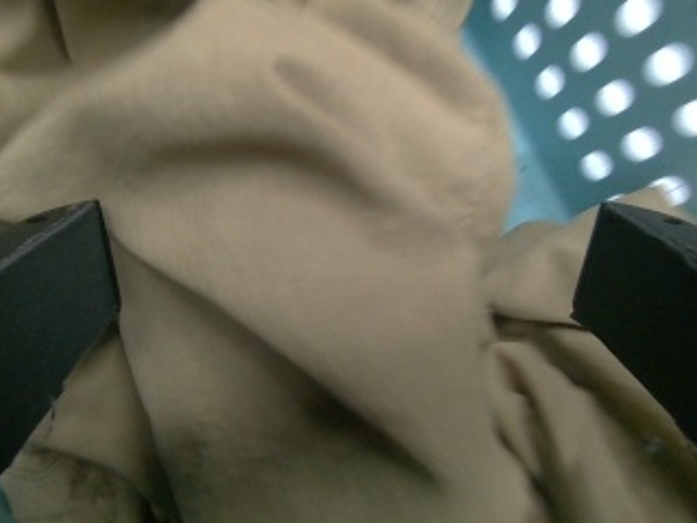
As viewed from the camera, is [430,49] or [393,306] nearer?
[393,306]

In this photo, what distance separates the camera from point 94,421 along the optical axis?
0.269ft

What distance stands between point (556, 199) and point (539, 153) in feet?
0.055

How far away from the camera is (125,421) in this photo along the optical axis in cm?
8.5

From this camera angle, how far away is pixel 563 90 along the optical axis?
14.9 cm

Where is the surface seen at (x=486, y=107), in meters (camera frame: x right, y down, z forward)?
(0.026, -0.029, 0.093)

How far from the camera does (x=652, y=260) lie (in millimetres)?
77

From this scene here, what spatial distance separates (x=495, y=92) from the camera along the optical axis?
0.313 ft

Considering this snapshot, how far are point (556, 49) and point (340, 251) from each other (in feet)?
0.381

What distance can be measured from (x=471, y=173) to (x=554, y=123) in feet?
0.291

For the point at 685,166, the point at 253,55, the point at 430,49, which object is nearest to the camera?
the point at 253,55

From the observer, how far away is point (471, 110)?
0.092 m

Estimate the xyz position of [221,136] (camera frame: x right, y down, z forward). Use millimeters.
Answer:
(-18, -18, 65)

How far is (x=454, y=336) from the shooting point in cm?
7.1

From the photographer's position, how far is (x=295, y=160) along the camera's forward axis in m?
0.067

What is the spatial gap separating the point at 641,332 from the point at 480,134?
4.3 cm

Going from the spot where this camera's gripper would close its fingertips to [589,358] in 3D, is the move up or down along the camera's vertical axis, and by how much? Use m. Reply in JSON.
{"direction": "down", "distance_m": 0.024}

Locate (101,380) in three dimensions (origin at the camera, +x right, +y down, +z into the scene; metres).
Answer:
(-0.041, 0.020, 0.075)

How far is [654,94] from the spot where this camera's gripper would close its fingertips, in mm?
93

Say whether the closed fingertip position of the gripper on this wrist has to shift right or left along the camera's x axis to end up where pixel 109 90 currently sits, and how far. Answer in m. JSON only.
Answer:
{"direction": "left", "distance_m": 0.031}

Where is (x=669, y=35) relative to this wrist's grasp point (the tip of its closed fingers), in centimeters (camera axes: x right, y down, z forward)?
(8.1, -4.9, 1.2)

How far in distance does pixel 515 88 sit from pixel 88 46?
0.133 m

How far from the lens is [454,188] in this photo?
8.3 cm

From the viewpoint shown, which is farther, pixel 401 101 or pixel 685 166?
pixel 685 166

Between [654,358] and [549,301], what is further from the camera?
[549,301]

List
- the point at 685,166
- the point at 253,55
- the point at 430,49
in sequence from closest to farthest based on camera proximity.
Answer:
the point at 253,55 < the point at 430,49 < the point at 685,166

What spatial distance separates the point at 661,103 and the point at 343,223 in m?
0.105
